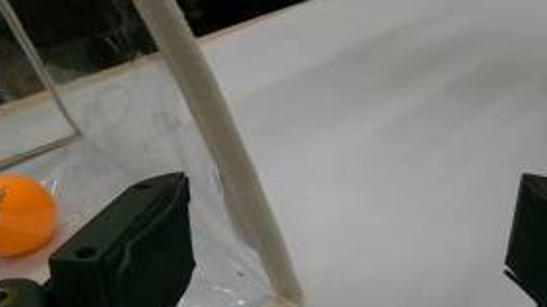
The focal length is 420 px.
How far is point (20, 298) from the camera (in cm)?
6.5
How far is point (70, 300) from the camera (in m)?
0.069
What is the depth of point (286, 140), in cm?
28.4
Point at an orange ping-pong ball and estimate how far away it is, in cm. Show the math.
Position in the image: (6, 216)
Edge pixels: (7, 175), (7, 255)
Size in pixels = 255 − 175 = 80 px
Physical size ≈ 3.9 cm
Depth = focal length × physical size / size in pixels = 420 × 3.9 / 80 = 20.5 cm
